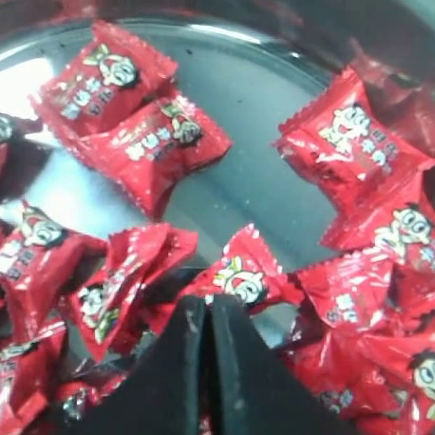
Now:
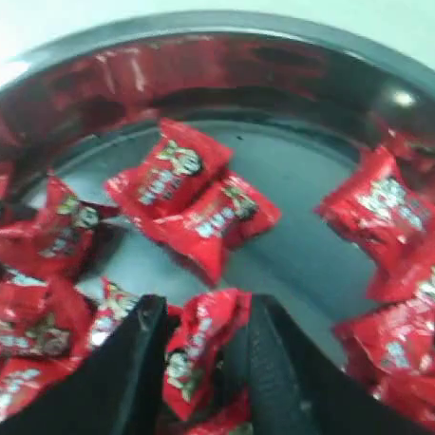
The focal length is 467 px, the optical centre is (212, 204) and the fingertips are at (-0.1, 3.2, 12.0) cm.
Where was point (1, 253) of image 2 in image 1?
out of view
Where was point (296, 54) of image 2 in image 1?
out of view
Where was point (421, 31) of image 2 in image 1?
out of view
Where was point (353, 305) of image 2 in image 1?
[305, 249]
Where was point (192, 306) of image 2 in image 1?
[119, 241]
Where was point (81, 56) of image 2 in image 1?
out of view
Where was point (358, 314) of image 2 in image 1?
[309, 261]
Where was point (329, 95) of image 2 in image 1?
[298, 8]
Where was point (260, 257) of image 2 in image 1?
[204, 189]
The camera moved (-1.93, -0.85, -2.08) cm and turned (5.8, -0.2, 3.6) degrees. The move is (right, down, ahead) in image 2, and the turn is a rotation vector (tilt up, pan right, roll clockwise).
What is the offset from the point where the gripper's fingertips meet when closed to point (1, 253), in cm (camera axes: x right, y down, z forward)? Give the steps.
Same point in image 1: out of view, so can't triangulate
Depth: about 14.5 cm
Right of the camera = (x - centre x) * depth / focal length = (1 - 212) * 14.5 / 467 = -6.6 cm
Down from the camera = (y - centre y) * depth / focal length = (253 - 204) * 14.5 / 467 = 1.5 cm
Offset = (right, down, depth) - fingertips = (-6.6, 1.5, 14.5) - (-0.1, 3.2, 12.0) = (-6.5, -1.7, 2.5) cm
Between the fingers? no
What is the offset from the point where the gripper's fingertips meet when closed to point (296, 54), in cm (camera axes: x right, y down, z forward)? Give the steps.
Same point in image 1: out of view, so can't triangulate
Depth: about 15.4 cm
Right of the camera = (x - centre x) * depth / focal length = (296 - 212) * 15.4 / 467 = 2.8 cm
Down from the camera = (y - centre y) * depth / focal length = (54 - 204) * 15.4 / 467 = -4.9 cm
Offset = (right, down, depth) - fingertips = (2.8, -4.9, 15.4) - (-0.1, 3.2, 12.0) = (2.9, -8.1, 3.4) cm
Between the fingers? no
